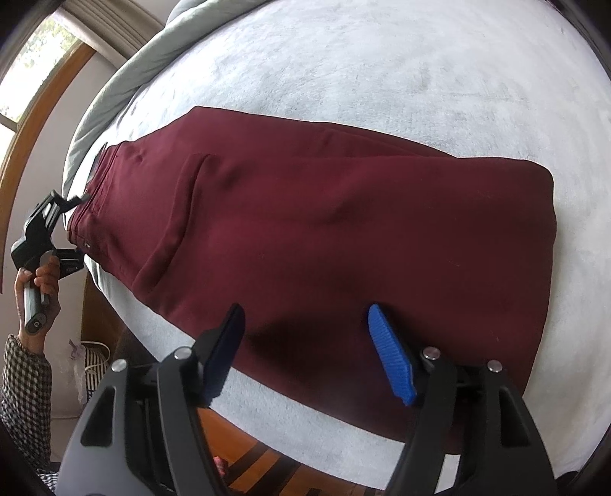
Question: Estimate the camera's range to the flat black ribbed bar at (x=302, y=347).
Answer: no flat black ribbed bar visible

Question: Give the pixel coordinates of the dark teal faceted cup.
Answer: not found

